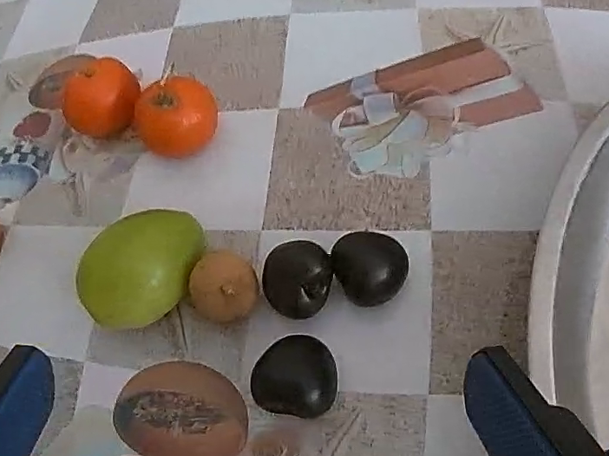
Question: Looking at the small brown fruit at x=224, y=287, how wide is it? Answer in a sentence.
Answer: In reality, the small brown fruit at x=224, y=287 is 25 millimetres wide.

Question: What depth would a depth sensor at the camera report for the green mango at x=141, y=270? Answer in a sentence.
Answer: The photo places the green mango at x=141, y=270 at a depth of 181 millimetres.

Question: How distant is the small brown fruit at x=224, y=287 from the green mango at x=141, y=270? Answer in a sentence.
Answer: Going straight from the green mango at x=141, y=270 to the small brown fruit at x=224, y=287 covers 29 millimetres.

Question: Find the distance between the small brown fruit at x=224, y=287 and the camera. Answer in a sentence.
Answer: In camera coordinates, the small brown fruit at x=224, y=287 has a depth of 181 millimetres.

